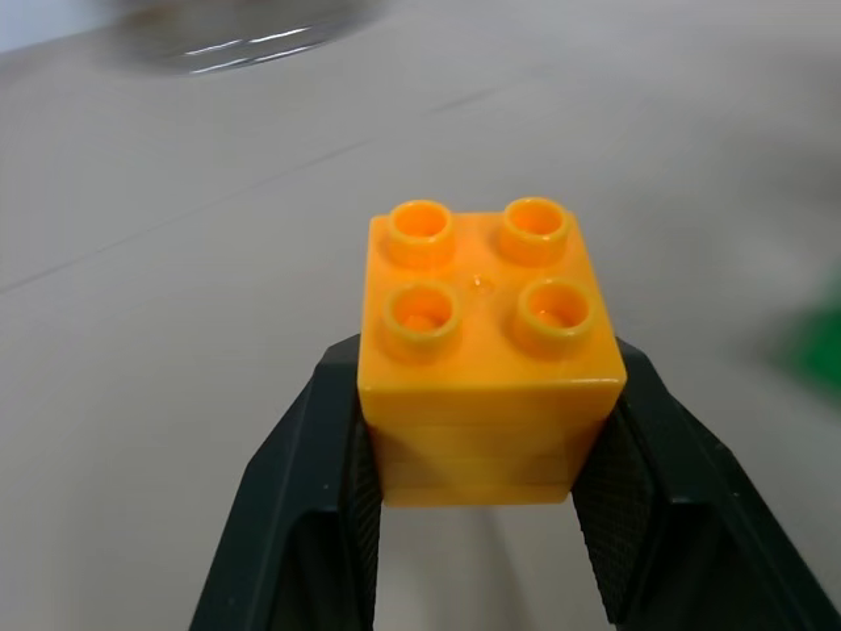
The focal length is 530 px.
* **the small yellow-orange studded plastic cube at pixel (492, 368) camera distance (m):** 0.07
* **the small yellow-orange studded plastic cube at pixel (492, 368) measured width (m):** 0.03
